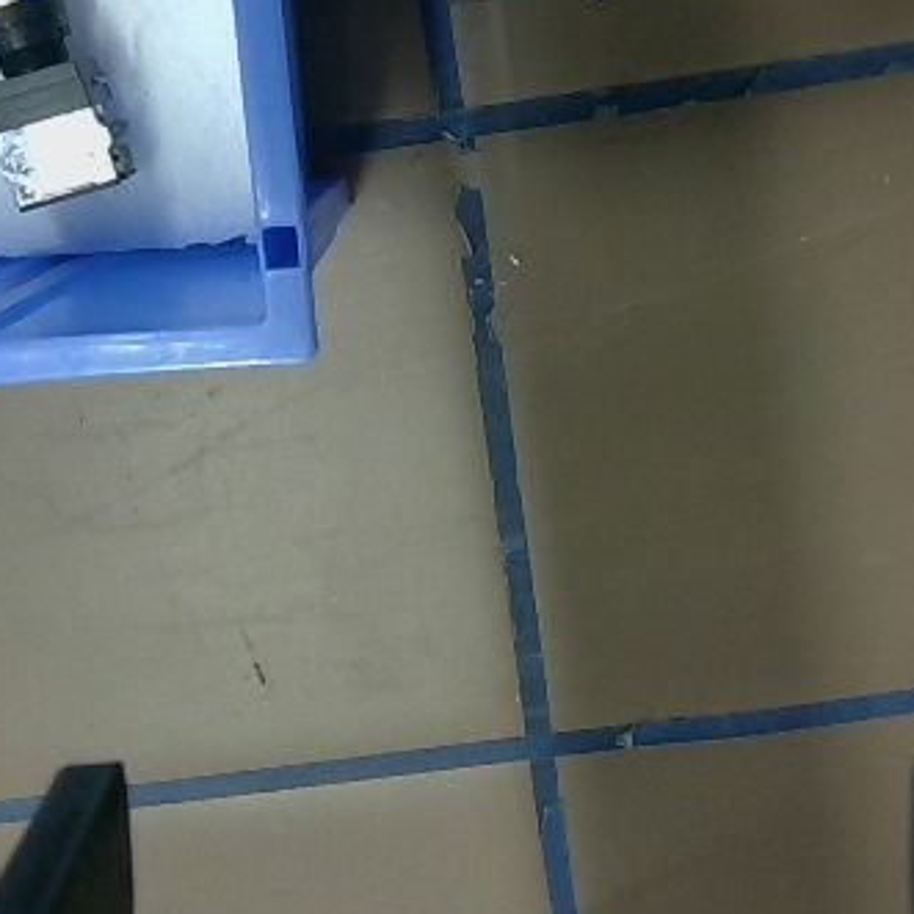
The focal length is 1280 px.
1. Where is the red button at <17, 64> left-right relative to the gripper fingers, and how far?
13.5 centimetres to the left
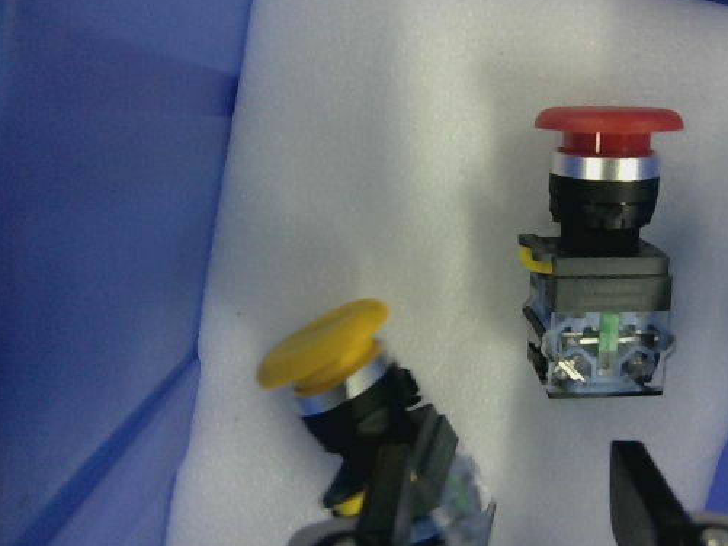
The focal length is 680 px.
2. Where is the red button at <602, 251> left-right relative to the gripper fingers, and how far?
2.9 centimetres to the right
